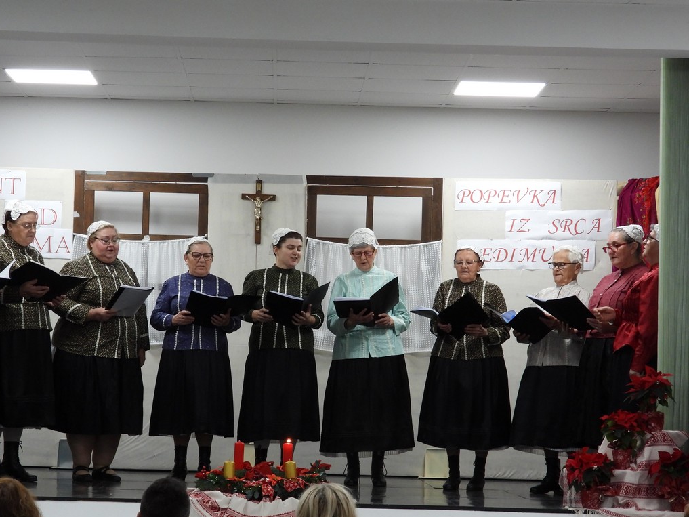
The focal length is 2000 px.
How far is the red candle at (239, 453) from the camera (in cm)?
1135.0
